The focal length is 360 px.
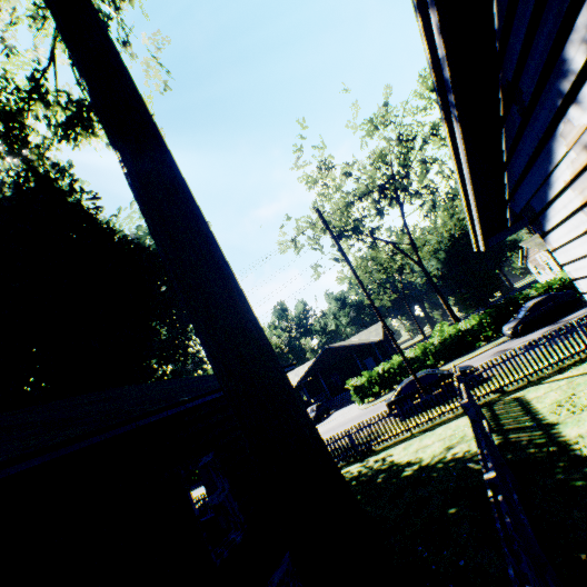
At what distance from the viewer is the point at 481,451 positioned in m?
5.92

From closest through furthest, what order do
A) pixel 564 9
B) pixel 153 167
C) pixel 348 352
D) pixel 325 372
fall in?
pixel 564 9 → pixel 153 167 → pixel 348 352 → pixel 325 372

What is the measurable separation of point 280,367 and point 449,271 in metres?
68.7

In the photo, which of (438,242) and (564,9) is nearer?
(564,9)

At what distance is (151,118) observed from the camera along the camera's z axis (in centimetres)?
521

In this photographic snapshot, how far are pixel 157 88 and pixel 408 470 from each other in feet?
45.1

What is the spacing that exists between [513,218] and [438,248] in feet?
214

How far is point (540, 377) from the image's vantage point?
13.2 metres

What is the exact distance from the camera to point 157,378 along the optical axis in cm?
2655

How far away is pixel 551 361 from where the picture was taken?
43.3 feet

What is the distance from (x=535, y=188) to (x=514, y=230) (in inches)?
78.8

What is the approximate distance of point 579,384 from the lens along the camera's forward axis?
10631mm

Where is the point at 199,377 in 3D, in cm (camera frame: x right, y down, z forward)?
(-255, 229, 975)

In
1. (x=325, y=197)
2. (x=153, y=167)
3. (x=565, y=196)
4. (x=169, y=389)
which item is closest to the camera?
(x=565, y=196)

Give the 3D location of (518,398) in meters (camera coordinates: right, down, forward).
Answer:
(7.88, 3.68, 12.24)

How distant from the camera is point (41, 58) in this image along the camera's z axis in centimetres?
968

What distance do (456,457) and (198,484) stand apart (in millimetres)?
33519

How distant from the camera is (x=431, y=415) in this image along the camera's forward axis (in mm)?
14753

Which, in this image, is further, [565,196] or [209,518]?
[209,518]

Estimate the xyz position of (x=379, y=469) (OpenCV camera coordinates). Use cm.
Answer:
(311, 636, 1275)

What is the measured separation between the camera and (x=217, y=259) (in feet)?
15.2

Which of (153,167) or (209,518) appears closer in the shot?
(153,167)

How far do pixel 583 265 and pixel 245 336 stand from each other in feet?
13.8
